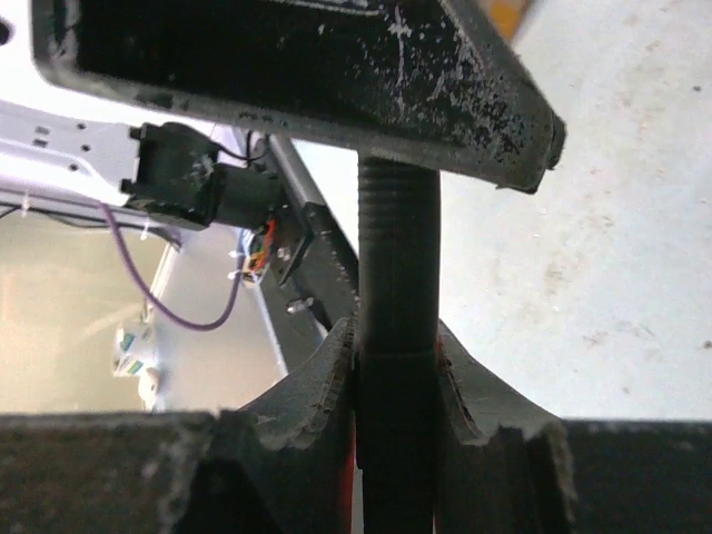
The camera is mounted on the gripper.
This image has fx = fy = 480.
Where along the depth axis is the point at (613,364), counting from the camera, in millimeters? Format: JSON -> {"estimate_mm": 210}
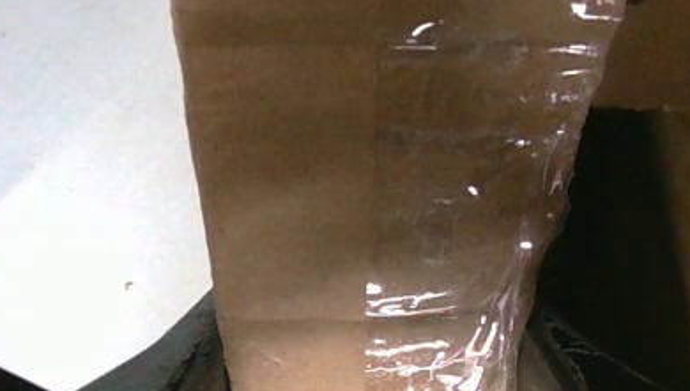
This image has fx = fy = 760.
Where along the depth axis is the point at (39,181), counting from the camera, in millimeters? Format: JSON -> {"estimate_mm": 237}
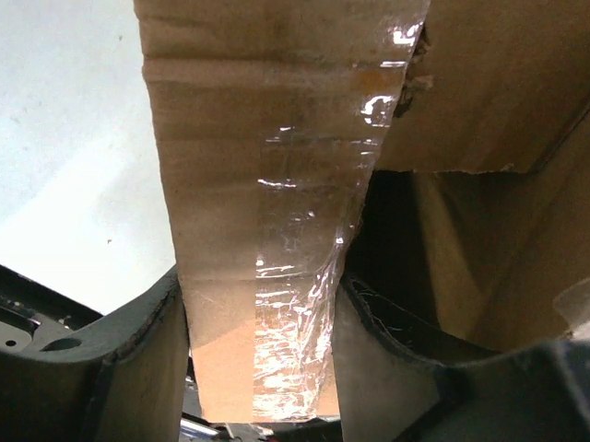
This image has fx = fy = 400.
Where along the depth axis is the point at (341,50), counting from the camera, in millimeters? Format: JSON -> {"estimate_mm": 81}
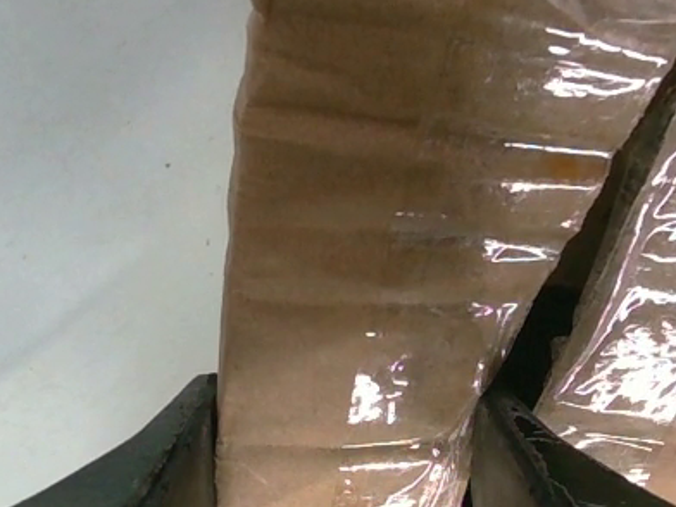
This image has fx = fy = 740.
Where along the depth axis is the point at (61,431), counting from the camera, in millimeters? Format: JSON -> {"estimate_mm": 260}
